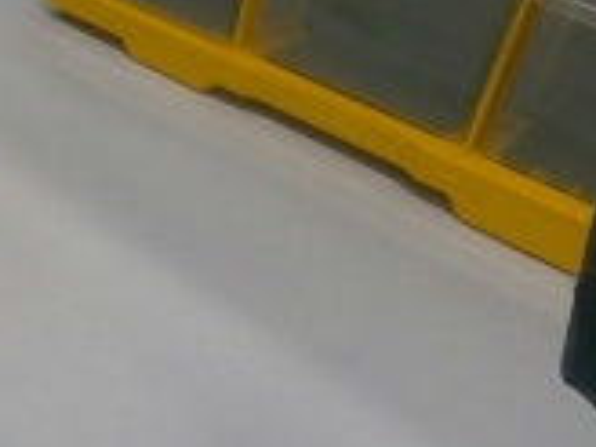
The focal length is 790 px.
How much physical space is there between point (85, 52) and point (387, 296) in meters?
0.22

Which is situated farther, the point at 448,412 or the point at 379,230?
the point at 379,230

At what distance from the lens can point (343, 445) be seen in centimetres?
22.8

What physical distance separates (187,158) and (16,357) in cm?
14.1

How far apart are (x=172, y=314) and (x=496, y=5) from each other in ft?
0.57

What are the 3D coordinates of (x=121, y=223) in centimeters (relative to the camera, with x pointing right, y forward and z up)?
(-6.6, 29.0, 0.0)

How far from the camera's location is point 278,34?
37.7 centimetres

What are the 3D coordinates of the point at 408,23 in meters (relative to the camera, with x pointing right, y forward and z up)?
(0.045, 0.342, 0.084)

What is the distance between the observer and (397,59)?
35.1 cm

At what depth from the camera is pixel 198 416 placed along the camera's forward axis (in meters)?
0.22

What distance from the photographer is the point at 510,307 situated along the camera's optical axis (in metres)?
0.30

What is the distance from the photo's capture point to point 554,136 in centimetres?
33.0

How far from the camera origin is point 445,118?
0.35 metres

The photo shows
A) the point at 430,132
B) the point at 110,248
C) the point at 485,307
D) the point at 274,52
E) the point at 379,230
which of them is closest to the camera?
the point at 110,248

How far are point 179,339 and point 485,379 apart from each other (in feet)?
0.32

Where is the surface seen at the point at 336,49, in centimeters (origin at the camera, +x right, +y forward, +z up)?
(1.6, 36.5, 7.9)

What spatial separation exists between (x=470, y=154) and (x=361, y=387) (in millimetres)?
134

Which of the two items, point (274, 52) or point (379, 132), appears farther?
point (274, 52)

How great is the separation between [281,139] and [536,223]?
0.12 meters

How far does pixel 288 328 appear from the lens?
0.864 feet

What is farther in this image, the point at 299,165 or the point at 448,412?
the point at 299,165

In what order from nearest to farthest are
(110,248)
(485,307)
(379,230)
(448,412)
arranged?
(448,412) → (110,248) → (485,307) → (379,230)

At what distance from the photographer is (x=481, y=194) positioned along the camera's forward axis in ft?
1.11
